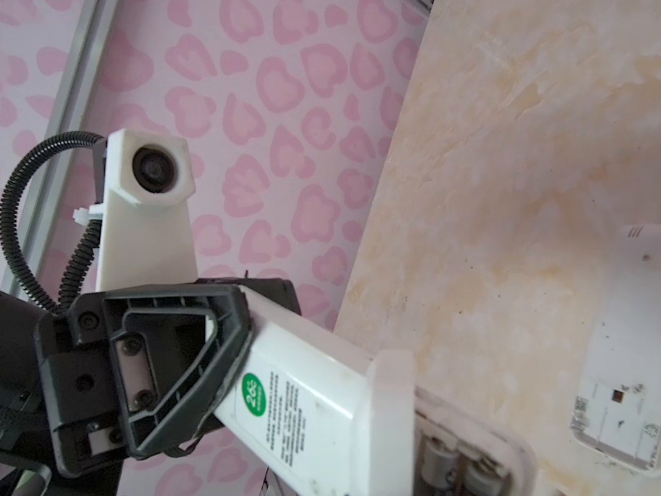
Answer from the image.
[INFO] the spot at (266, 230) depth: 66 cm
[INFO] distance camera to the battery cover at (649, 343): 20 cm
[INFO] depth at the spot at (179, 58): 61 cm
[INFO] the spot at (328, 148) camera depth: 68 cm
